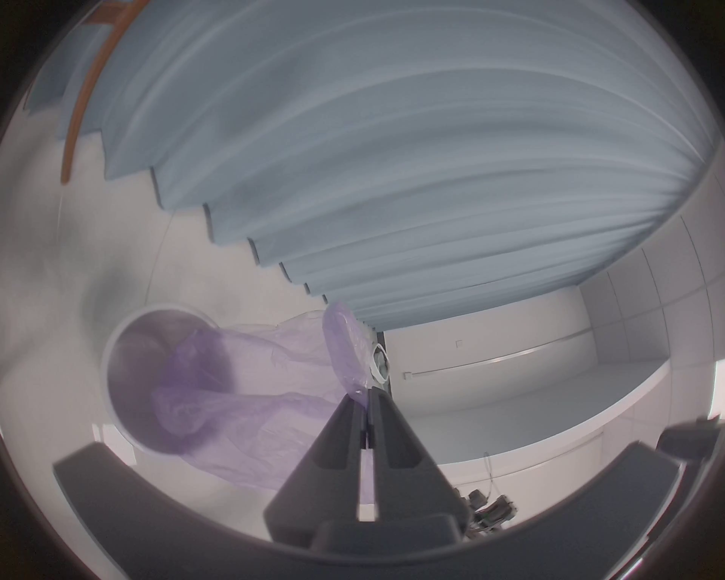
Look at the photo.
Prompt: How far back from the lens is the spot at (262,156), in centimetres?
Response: Estimated at 35.4 cm.

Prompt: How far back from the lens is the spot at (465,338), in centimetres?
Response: Estimated at 188.8 cm.

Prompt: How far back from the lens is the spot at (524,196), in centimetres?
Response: Estimated at 45.1 cm.

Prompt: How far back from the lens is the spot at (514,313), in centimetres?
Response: Estimated at 175.5 cm.

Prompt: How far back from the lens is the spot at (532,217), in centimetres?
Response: Estimated at 56.4 cm.

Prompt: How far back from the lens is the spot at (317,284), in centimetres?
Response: Estimated at 93.1 cm.

